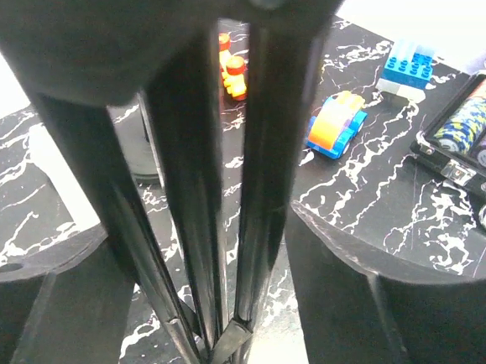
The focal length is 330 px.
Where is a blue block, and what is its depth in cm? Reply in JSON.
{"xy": [408, 68], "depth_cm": 48.0}
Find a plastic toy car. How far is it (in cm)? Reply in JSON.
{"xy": [339, 121], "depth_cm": 39.0}
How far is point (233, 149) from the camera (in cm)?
43.3
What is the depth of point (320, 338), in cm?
9.8
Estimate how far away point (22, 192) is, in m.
0.392
